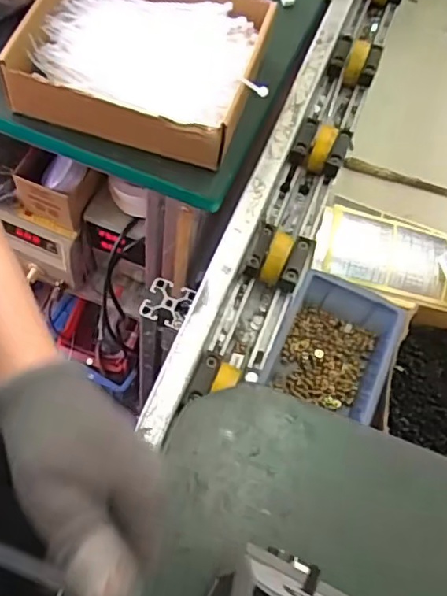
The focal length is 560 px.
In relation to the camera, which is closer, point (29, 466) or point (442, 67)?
point (29, 466)

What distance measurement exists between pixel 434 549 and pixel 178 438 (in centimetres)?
18.8

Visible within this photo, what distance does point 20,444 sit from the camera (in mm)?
232

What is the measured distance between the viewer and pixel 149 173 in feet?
1.706

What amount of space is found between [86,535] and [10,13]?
0.572 m

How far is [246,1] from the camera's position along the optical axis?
1.870 feet

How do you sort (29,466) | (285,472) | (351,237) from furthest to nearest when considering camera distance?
(351,237) > (285,472) > (29,466)

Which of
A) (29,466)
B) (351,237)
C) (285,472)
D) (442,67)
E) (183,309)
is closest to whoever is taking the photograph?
(29,466)

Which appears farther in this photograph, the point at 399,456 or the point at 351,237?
the point at 351,237

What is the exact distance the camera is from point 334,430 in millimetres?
413

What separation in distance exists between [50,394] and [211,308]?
8.78 inches

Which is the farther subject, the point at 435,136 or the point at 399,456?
the point at 435,136

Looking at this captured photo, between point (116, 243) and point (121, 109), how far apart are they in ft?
0.988

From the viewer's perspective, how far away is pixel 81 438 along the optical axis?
24.1 centimetres

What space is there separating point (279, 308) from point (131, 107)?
221mm

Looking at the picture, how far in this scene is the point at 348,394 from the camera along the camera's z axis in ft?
1.684

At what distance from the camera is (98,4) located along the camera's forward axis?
56.1cm

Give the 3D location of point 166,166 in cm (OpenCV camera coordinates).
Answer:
(-5.4, -12.1, 52.4)

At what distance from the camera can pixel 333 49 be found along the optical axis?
0.664m

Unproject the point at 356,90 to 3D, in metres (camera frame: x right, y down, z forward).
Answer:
(0.151, -0.238, 0.683)

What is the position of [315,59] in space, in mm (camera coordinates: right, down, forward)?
(95, -253, 626)

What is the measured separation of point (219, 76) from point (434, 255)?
27.5 centimetres

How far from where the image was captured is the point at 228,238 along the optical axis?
495 mm
